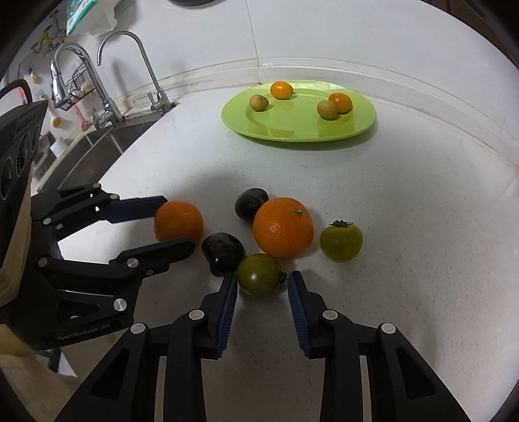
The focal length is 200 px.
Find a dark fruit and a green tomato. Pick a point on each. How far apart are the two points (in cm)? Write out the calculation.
Dark fruit: at (224, 252), depth ≈ 12.3 cm
Green tomato: at (341, 239), depth ≈ 11.6 cm
Difference across the image ≈ 7.3 cm
Depth difference = 12.3 - 11.6 = 0.7 cm
Total distance = √(difference across the image² + depth difference²) = √(7.3² + 0.7²) = 7.3 cm
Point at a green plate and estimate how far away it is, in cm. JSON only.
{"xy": [292, 119], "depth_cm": 23.7}
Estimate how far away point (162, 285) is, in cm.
14.0
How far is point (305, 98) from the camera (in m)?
0.272
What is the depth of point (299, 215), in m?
0.118
